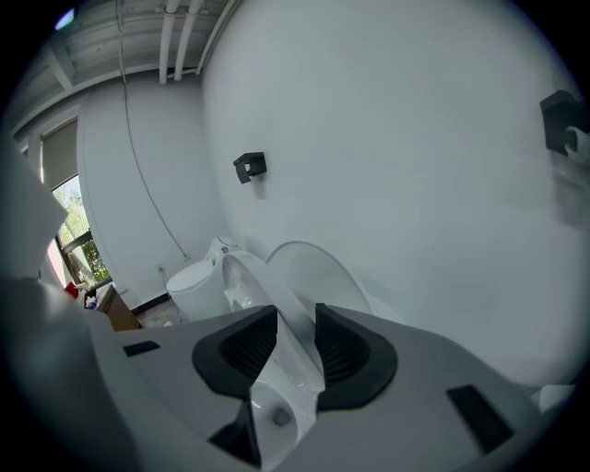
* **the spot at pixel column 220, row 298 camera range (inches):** 36
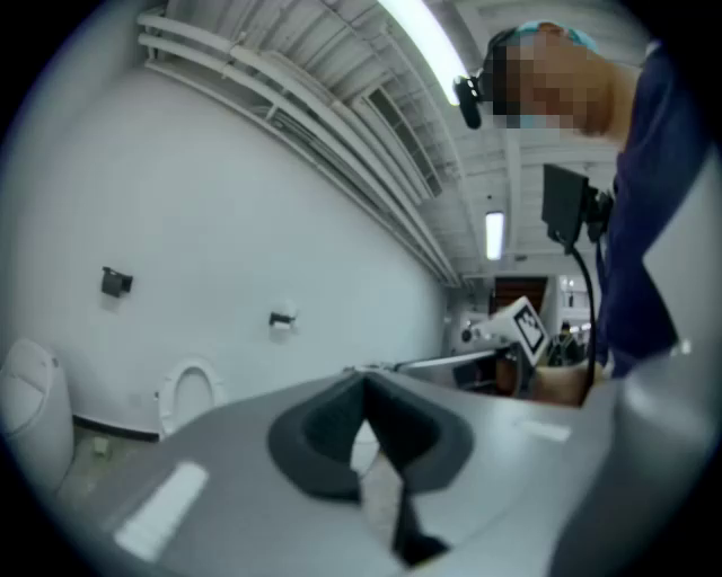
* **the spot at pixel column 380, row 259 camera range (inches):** 86
